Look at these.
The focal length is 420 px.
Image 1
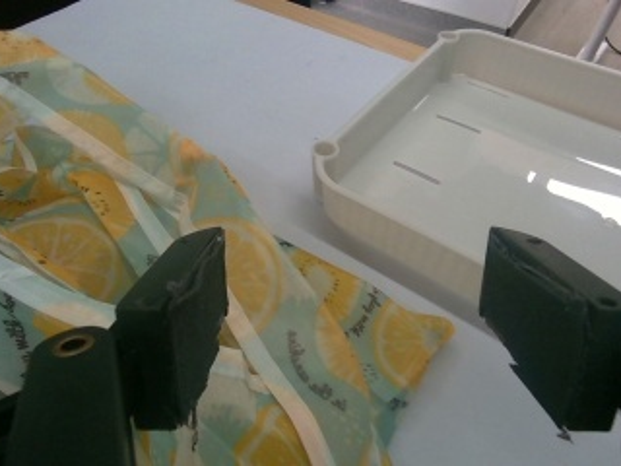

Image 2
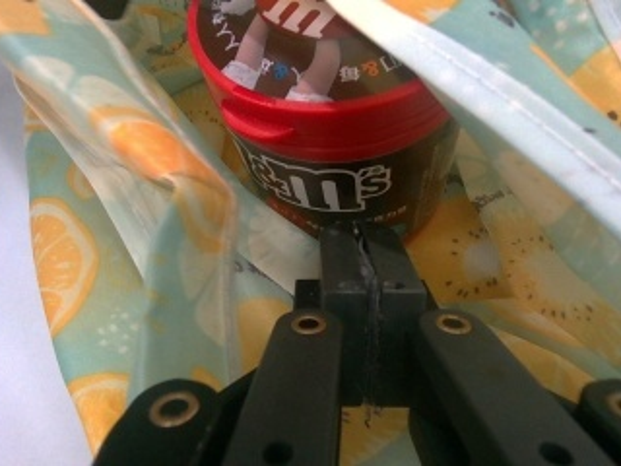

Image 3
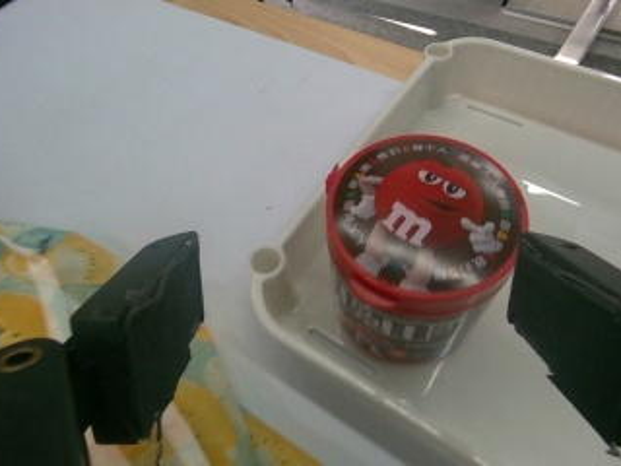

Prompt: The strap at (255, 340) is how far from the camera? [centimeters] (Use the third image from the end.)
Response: 14.7

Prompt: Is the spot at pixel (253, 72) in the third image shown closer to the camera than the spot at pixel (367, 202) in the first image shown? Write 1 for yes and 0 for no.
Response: 0

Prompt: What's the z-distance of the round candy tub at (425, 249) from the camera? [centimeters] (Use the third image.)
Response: 12.9

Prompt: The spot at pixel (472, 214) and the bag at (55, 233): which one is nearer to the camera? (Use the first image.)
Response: bag at (55, 233)

